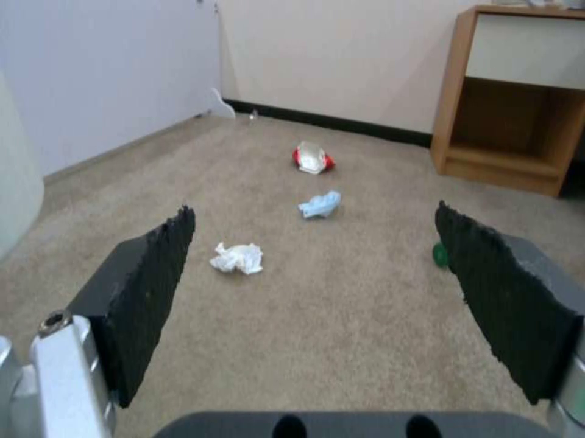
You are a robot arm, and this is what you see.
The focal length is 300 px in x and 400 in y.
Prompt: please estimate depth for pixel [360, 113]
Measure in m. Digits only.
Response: 1.486

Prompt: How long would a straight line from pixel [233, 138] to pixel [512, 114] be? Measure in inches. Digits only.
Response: 47.1

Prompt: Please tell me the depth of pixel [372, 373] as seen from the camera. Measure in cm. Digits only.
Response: 45.3

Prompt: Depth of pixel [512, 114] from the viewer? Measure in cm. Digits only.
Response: 126.2

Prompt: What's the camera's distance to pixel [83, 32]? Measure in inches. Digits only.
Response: 34.5

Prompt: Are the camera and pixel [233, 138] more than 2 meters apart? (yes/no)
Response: no

